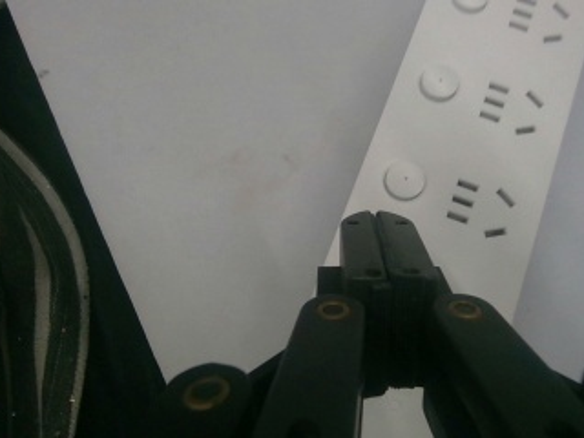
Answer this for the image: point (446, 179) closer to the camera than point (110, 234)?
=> Yes.
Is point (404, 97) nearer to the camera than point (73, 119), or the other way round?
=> Point (404, 97).
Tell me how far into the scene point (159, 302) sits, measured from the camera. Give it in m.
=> 0.172 meters.
